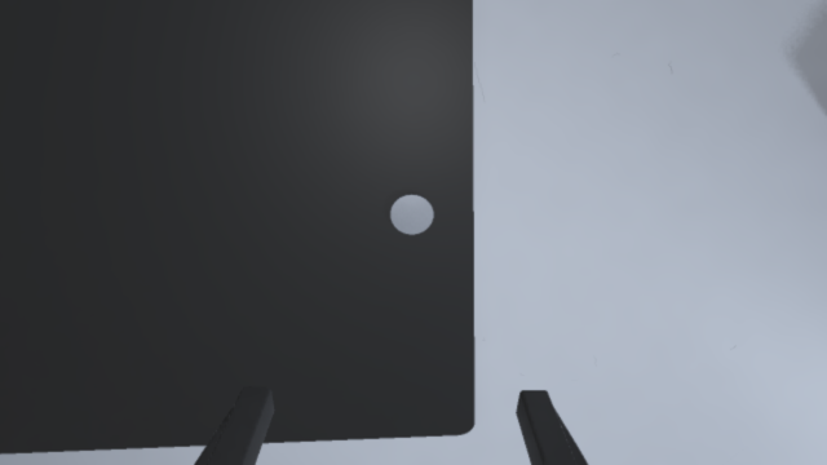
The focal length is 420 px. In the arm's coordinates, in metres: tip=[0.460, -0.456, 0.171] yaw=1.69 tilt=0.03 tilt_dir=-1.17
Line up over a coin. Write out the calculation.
Coin: at (411, 213)
Going straight down, the gripper lands at: (407, 205)
Offset right in the picture ≈ 0.003 m
Offset up in the picture ≈ -0.004 m
Picture right, in the arm's axes = (cos(yaw), sin(yaw)) = (cos(1.69), sin(1.69)) = (-0.119, 0.993)
Picture up, in the arm's axes = (-sin(yaw), cos(yaw)) = (-0.993, -0.119)
Move = offset right × picture right + offset up × picture up = 0.003 × (-0.119, 0.993) + (-0.004) × (-0.993, -0.119) = (0.004, 0.003) m
Goal = tip + move = (0.460, -0.456) + (0.004, 0.003) = (0.464, -0.453) m
Length of the move = √(0.004² + 0.003²) = 0.005 m
Lined up before moving (within 0.02 m)? 0.005 < 0.02, so yes
